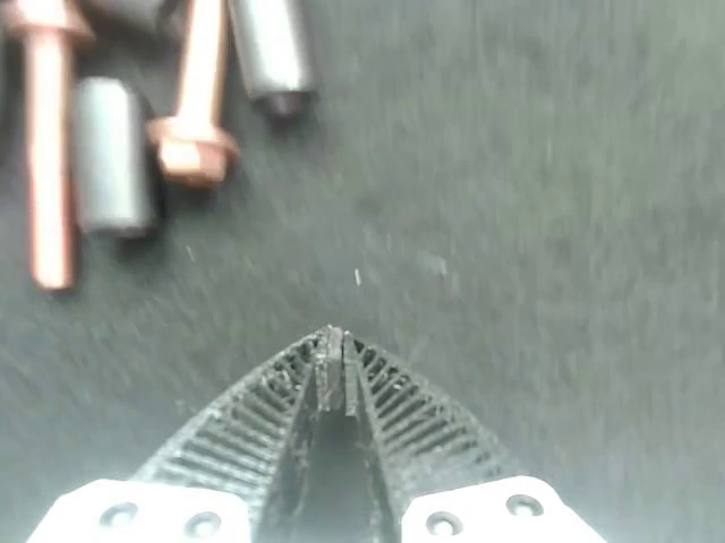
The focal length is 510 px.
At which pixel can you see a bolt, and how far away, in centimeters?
(198, 113), 13.4 centimeters

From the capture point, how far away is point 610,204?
12.7 cm

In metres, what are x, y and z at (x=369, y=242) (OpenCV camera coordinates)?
(0.003, -0.006, 0.136)

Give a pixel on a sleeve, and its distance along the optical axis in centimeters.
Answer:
(108,153), 13.2 centimeters

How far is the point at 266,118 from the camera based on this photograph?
141 mm

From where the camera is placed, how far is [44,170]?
136 mm

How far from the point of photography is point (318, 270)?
0.453 ft

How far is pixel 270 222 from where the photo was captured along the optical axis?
140mm

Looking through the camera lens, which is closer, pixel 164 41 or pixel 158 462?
pixel 158 462

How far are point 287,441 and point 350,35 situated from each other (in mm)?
104

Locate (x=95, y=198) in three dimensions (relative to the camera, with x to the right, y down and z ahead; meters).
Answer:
(-0.067, -0.017, 0.132)

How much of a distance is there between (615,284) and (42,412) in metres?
0.15

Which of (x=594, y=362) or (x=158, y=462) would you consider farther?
(x=594, y=362)

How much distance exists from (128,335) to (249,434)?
6.6 centimetres

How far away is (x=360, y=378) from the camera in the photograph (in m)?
0.11

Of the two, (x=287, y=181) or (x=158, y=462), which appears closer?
(x=158, y=462)

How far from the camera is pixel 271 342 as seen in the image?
137 millimetres

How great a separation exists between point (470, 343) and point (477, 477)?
0.05 m

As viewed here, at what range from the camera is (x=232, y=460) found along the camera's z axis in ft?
0.28
